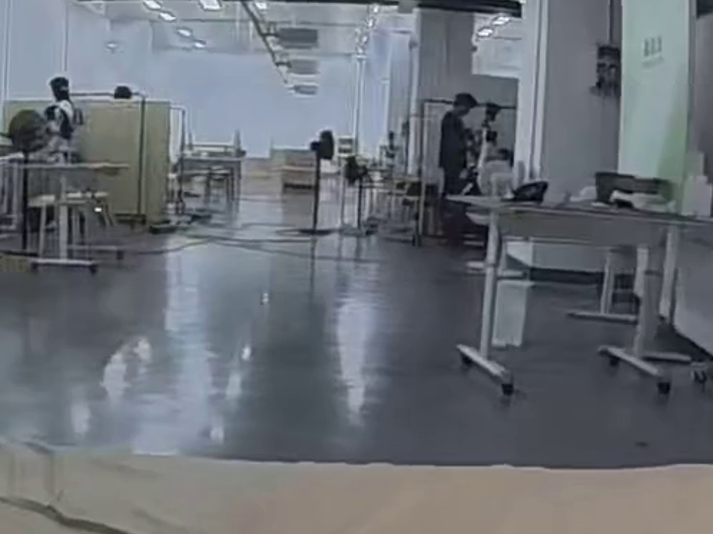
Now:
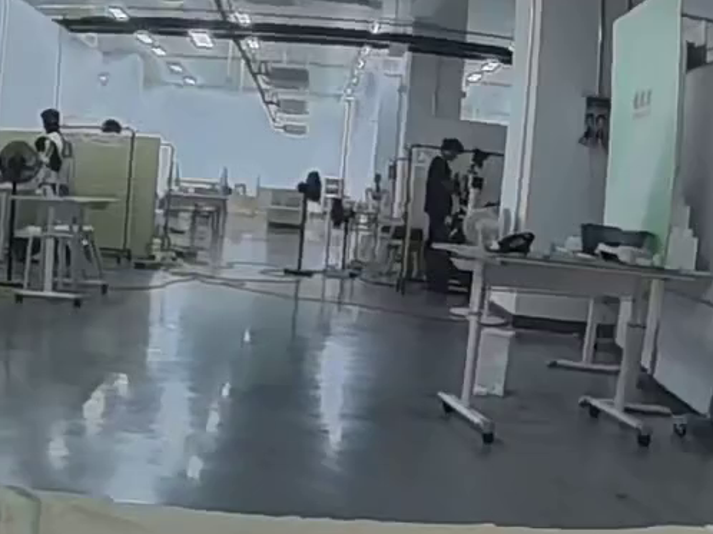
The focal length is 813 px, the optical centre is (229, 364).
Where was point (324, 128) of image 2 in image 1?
[335, 87]
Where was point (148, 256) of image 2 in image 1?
[163, 221]
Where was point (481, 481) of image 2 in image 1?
[502, 431]
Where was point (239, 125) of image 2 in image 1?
[250, 87]
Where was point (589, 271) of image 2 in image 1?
[604, 220]
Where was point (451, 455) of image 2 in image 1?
[472, 407]
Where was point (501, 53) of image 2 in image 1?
[511, 6]
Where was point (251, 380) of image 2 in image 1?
[271, 339]
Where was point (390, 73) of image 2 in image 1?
[399, 30]
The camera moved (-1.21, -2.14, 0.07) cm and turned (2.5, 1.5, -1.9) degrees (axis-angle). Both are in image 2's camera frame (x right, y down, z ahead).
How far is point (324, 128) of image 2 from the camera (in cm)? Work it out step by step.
In image 1: (335, 87)
Lens distortion: too large to triangulate
Depth by eye ~ 711.1 cm
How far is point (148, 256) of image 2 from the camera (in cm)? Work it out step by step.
In image 1: (163, 221)
Lens distortion: small
With the camera's turn undone = (163, 221) rotated by (-2.5, -1.5, 1.9) degrees = (146, 255)
Disparity in x = 146 - 148 = -2 px, too small to triangulate
Depth by eye ~ 689.6 cm
